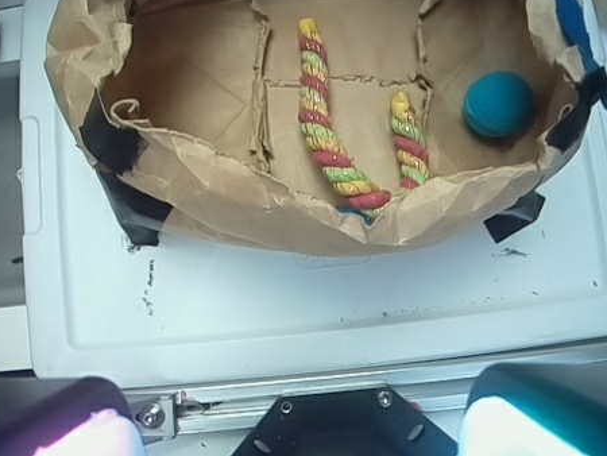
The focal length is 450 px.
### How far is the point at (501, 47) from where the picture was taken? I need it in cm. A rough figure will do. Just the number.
30

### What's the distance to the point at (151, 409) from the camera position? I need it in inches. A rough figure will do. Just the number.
11

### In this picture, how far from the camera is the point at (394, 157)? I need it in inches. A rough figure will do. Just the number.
12

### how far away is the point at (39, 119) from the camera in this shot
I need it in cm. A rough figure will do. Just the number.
31

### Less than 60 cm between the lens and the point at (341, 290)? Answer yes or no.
Yes.

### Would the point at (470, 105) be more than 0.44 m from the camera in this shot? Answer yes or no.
No.

